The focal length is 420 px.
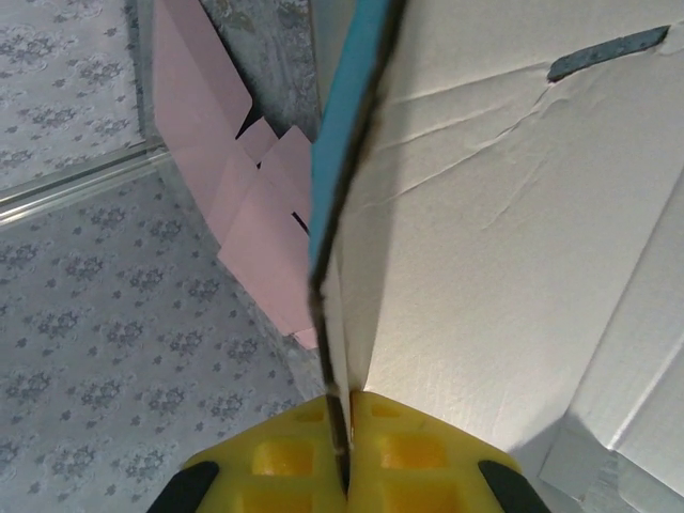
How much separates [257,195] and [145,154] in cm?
44.3

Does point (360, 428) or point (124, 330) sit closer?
point (360, 428)

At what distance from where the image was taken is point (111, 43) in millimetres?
467

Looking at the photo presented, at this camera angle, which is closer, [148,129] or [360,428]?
[360,428]

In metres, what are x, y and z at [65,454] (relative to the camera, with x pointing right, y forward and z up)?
(-0.366, 0.544, -0.260)

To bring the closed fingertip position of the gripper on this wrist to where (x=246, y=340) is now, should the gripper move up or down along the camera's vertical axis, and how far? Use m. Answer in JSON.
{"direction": "down", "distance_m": 0.099}

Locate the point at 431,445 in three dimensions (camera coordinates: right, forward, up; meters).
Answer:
(0.015, 0.070, -0.032)

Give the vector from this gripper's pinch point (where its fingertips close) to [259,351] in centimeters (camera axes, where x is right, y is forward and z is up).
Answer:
(-13.7, 57.8, -11.6)

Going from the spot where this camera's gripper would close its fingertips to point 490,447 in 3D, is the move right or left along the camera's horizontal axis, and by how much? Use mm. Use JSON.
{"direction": "right", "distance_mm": 23}

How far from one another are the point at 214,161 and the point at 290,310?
170 millimetres

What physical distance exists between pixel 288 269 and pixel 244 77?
16.4 cm

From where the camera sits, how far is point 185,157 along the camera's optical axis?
446 mm

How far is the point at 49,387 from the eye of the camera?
0.560 meters

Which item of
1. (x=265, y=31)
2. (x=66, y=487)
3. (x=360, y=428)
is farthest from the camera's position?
(x=66, y=487)

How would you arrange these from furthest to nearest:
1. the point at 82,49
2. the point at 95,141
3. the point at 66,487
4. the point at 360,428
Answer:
the point at 95,141 → the point at 66,487 → the point at 82,49 → the point at 360,428

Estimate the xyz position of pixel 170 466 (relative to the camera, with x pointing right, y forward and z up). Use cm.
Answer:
(-24.9, 59.5, -30.2)

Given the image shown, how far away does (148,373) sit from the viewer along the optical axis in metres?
0.607

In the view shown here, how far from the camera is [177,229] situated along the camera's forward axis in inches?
27.04

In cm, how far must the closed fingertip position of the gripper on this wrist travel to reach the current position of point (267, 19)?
25.1

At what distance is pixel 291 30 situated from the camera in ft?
0.807

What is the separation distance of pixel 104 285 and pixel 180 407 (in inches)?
8.45

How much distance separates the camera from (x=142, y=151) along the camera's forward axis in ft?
2.203

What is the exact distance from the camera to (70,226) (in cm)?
63.0

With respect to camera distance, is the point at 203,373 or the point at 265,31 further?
the point at 203,373

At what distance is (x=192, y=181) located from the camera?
0.455 metres

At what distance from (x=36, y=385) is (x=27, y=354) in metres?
0.044

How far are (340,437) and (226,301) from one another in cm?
63.8
